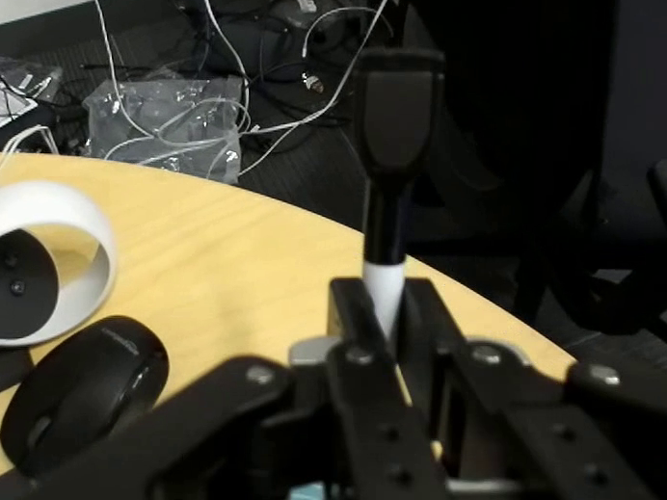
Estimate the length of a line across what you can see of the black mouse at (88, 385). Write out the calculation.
Actual size ≈ 9.3 cm
Opposite edges: (1, 441), (160, 341)
Apparent size = sqrt((160 - 1)^2 + (441 - 341)^2) = 188 px
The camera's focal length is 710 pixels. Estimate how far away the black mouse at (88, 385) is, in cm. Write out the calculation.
Distance = focal length * actual size / apparent size = 710 * 9.3 / 188 = 35.1 cm
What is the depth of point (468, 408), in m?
0.117
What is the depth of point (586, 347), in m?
1.158
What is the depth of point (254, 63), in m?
1.590
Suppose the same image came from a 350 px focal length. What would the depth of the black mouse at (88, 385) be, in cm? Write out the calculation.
Distance = focal length * actual size / apparent size = 350 * 9.3 / 188 = 17.3 cm
